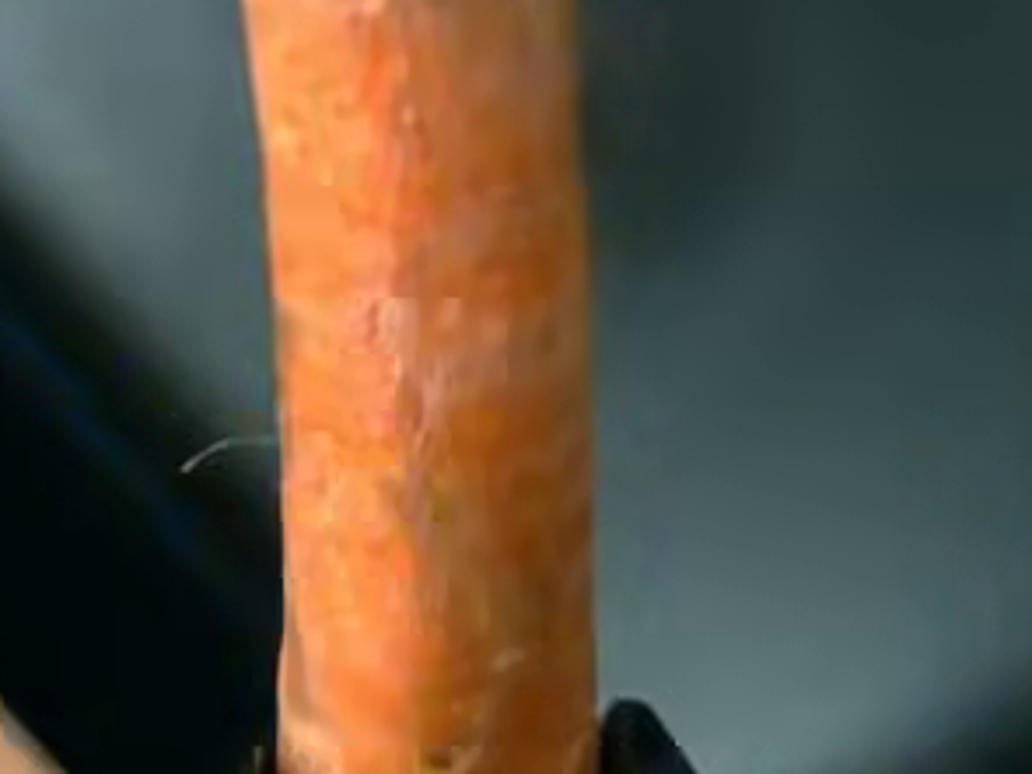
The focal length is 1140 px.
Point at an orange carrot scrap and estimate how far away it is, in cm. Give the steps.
Position in the image: (421, 404)
Edges: (279, 373), (590, 359)
Size in the image = sqrt((590 - 279)^2 + (373 - 359)^2) = 311 px
Real size ≈ 2.2 cm
Depth = focal length * real size / size in the image = 1140 * 2.2 / 311 = 8.1 cm
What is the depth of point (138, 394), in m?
0.18
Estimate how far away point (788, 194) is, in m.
0.15
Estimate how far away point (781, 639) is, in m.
0.16
